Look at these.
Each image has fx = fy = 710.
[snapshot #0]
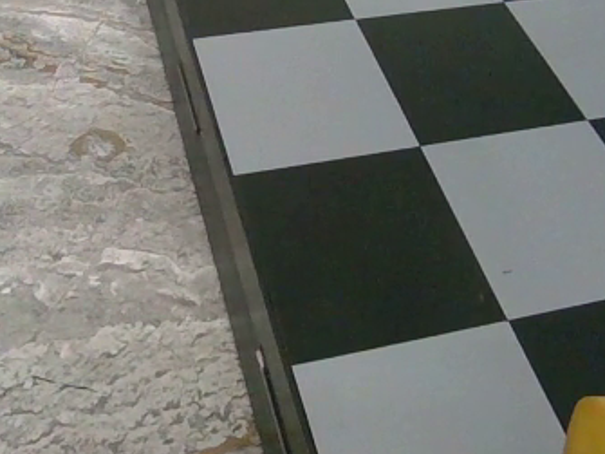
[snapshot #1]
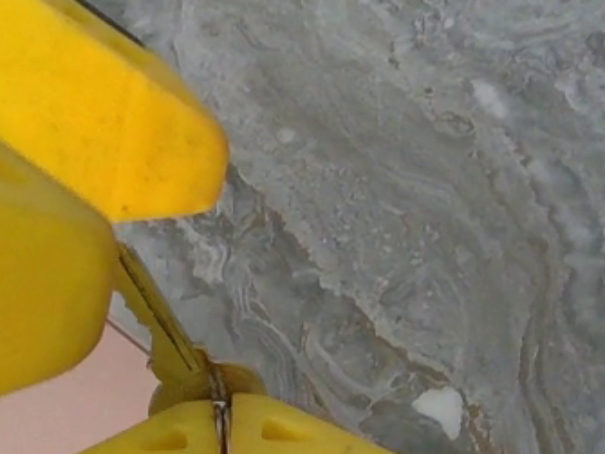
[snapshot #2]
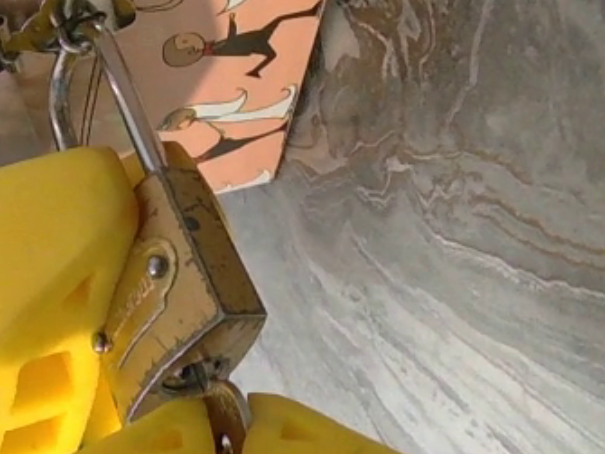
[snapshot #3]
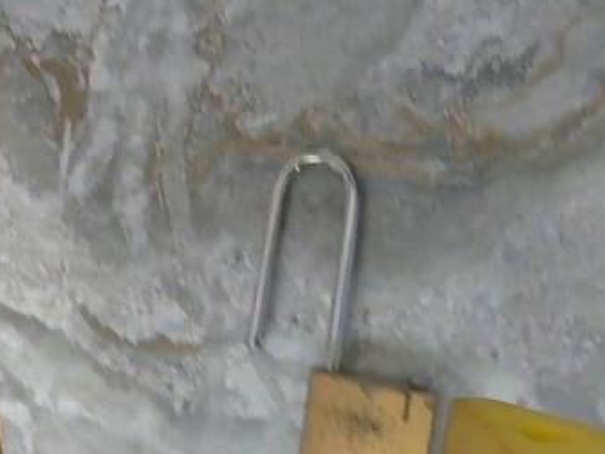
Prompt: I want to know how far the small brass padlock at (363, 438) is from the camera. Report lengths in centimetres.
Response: 16.8 cm.

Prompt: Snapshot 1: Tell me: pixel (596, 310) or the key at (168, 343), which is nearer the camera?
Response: The key at (168, 343).

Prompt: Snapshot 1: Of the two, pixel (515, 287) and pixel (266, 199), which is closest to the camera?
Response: Pixel (515, 287).

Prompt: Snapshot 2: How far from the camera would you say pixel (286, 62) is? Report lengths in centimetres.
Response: 16.8 cm.

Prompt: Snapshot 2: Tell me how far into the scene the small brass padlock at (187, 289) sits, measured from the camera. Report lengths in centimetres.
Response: 9.1 cm.

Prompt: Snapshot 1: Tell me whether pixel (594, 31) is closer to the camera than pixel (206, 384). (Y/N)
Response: N.

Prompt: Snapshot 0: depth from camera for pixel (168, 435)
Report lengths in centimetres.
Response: 14.8 cm.

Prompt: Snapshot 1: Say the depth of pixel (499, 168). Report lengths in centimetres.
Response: 36.7 cm.

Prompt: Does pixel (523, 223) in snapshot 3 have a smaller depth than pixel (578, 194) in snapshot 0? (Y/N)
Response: N.

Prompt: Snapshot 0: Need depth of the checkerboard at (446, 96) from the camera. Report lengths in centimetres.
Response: 15.7 cm.

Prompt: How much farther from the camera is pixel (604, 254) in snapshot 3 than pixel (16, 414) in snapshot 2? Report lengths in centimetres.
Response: 7.0 cm.

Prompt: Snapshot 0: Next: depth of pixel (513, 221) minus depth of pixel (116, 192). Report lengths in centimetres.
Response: -3.7 cm.

